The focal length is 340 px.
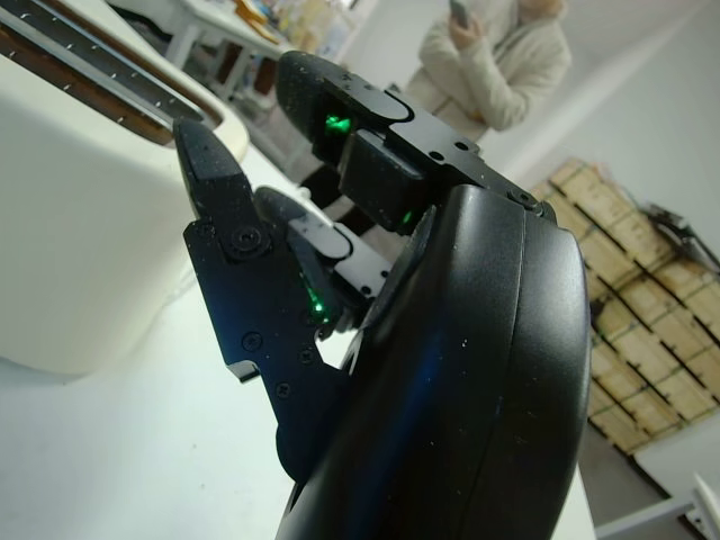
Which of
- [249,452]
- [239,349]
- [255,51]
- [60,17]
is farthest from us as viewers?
[255,51]

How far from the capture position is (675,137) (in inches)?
89.99

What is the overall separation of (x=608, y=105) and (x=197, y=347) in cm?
313.5

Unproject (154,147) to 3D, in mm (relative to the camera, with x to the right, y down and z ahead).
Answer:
(-79, -47, 136)

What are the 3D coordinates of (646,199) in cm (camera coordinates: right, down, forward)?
(213.1, -47.5, 241.2)

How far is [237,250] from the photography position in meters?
0.077

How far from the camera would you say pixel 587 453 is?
238.4 cm

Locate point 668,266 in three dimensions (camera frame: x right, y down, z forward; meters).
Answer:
(2.162, 0.003, 2.267)

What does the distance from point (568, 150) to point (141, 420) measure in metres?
3.086

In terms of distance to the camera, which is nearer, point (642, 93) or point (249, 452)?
point (249, 452)

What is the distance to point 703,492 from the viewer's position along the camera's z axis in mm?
1019

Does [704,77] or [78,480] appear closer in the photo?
[78,480]

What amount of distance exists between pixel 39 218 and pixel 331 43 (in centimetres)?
188.1

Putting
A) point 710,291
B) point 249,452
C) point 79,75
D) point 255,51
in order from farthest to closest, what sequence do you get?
1. point 710,291
2. point 255,51
3. point 249,452
4. point 79,75

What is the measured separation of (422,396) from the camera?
51 mm

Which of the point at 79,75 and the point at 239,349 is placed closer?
the point at 239,349

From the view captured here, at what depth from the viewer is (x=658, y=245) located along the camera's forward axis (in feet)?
7.442

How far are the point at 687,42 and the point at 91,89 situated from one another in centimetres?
340.4

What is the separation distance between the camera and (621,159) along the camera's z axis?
2.428 m

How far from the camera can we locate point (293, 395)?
6.9 cm

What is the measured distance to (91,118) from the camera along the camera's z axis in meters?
0.123

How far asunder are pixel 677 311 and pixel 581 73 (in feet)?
5.886

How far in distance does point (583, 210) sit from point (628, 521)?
6.234 ft
